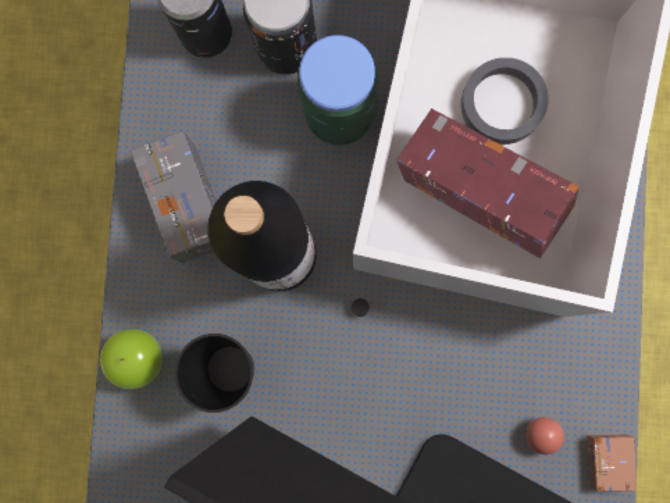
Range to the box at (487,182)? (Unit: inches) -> 32.7 in
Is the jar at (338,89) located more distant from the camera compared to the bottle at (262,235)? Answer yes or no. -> yes
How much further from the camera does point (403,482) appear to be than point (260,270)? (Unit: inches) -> 7.9 in
